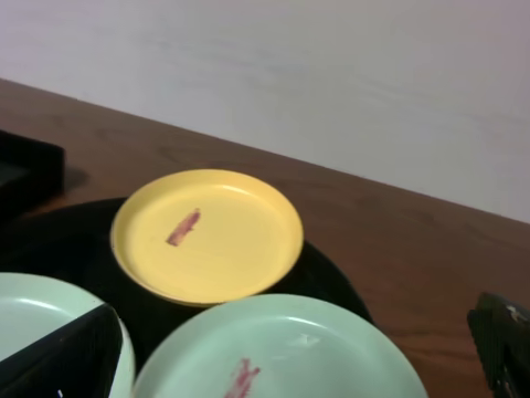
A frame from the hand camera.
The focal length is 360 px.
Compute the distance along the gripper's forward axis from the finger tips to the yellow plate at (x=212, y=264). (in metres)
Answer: approximately 0.203 m
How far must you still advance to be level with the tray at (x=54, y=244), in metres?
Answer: approximately 0.205 m
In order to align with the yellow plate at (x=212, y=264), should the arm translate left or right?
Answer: left
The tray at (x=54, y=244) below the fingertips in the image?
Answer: no
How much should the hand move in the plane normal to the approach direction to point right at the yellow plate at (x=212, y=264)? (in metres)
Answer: 0.069 m left / 0.123 m down
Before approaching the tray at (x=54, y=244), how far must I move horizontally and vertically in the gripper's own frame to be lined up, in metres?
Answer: 0.214 m left / 0.104 m down
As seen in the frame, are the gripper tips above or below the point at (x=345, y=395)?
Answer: above
